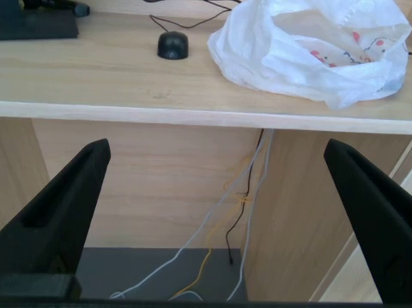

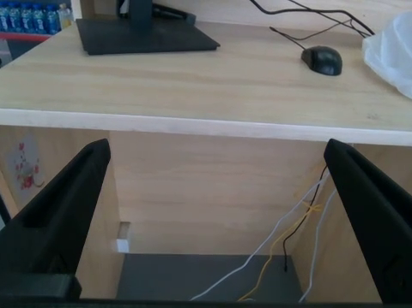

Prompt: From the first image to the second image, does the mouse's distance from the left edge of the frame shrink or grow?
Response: grow

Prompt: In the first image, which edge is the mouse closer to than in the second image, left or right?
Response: left

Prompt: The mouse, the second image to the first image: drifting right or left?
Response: left

